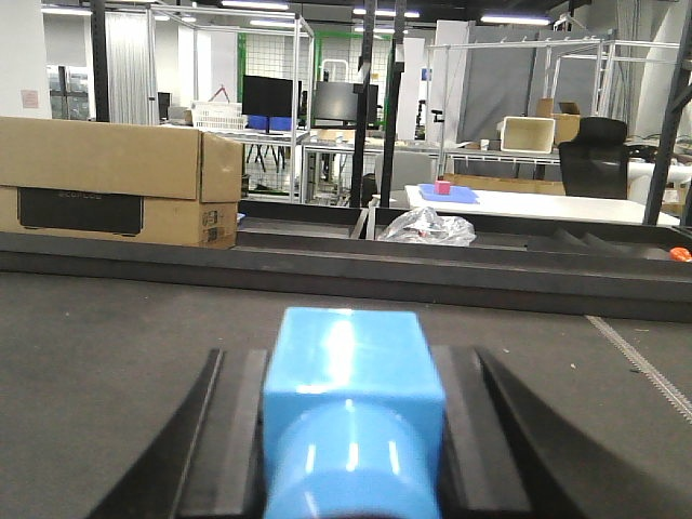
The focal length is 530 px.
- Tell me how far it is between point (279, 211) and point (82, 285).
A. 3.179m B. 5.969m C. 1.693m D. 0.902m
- D
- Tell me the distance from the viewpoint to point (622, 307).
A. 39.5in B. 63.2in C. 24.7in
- A
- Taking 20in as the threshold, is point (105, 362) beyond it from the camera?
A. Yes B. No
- A
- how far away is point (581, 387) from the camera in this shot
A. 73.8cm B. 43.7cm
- A
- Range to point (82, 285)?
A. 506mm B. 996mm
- B
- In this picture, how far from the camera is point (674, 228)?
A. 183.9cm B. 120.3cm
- A
